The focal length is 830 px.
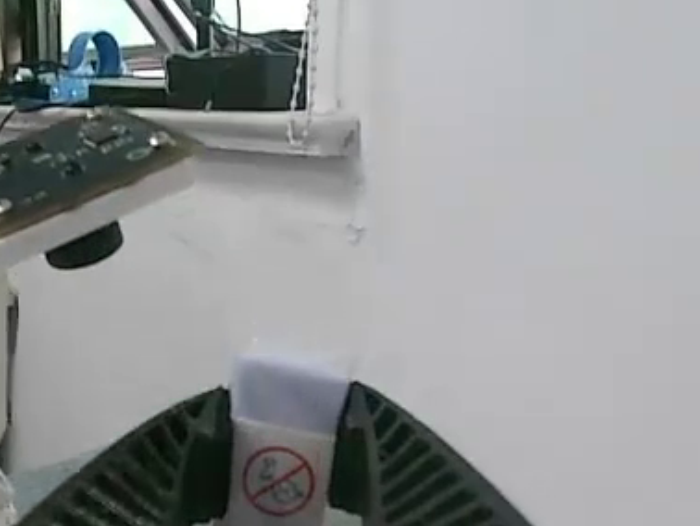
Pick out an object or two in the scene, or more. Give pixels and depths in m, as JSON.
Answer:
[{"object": "eraser", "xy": [280, 493], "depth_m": 0.127}]

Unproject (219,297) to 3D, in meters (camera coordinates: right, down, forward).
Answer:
(-0.137, 0.036, 0.871)

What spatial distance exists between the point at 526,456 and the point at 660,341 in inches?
5.30

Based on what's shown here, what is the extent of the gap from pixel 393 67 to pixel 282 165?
16.6 cm

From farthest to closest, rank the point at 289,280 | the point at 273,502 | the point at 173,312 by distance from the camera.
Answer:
the point at 173,312 > the point at 289,280 > the point at 273,502

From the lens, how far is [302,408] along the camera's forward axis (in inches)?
4.89

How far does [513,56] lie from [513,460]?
278 millimetres

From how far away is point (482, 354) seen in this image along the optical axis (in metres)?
0.604

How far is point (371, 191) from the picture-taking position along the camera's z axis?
676 millimetres

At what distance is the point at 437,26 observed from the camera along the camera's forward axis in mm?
603

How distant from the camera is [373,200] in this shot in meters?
0.675

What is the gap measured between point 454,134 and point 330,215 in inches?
6.17

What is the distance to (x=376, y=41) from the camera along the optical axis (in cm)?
65.1

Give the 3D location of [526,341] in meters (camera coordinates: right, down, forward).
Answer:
(0.120, 0.053, 0.573)

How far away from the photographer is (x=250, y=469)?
126 mm

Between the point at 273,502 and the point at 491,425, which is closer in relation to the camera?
the point at 273,502

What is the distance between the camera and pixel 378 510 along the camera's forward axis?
0.330 feet

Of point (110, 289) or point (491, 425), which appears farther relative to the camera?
point (110, 289)
